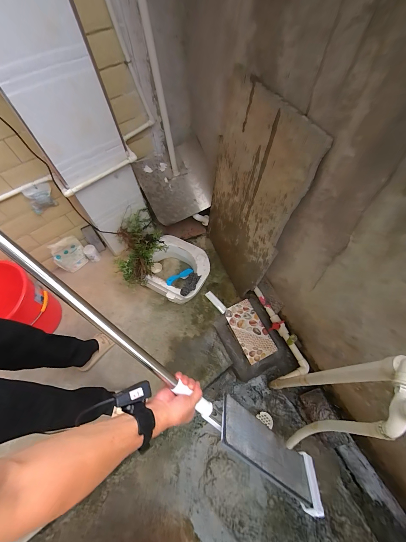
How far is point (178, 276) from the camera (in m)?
1.246
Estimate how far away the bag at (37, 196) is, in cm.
108.3
